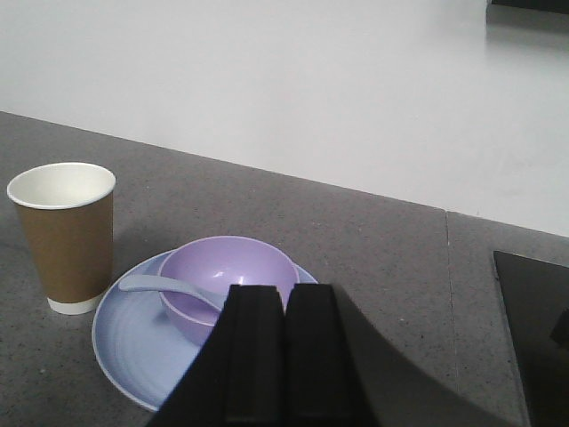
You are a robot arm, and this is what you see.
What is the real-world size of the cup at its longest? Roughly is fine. about 146 mm
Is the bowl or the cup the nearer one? the cup
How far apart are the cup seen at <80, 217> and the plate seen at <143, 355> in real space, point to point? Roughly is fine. about 133 mm
